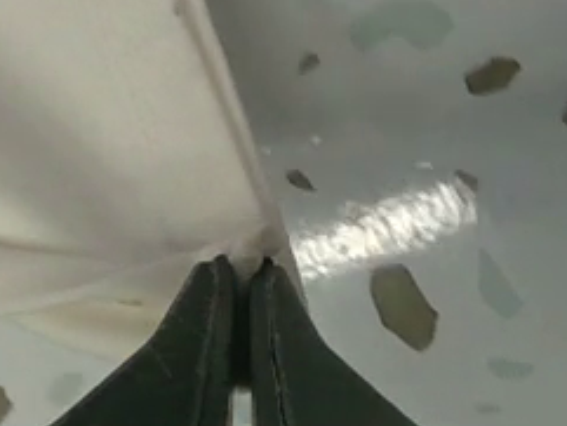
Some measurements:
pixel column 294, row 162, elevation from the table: 0 mm
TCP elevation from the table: 47 mm
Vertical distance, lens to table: 167 mm
